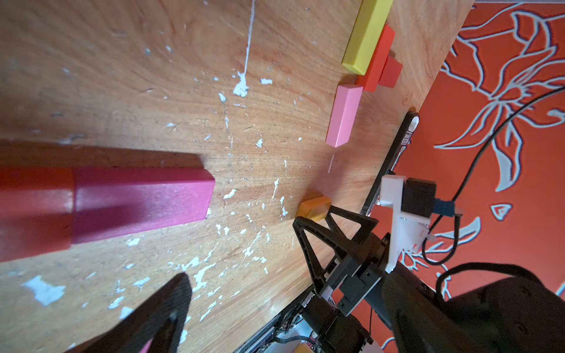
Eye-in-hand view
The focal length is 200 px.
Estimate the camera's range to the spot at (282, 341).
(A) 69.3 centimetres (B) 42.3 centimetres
(B)
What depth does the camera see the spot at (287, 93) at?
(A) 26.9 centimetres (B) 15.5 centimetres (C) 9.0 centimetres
(B)
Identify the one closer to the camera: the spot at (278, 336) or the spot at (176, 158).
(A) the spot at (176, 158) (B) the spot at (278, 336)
(A)
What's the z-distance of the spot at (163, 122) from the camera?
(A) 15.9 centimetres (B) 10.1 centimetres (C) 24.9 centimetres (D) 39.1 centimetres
(B)
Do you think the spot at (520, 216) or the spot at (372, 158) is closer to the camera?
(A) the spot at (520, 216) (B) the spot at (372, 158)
(B)
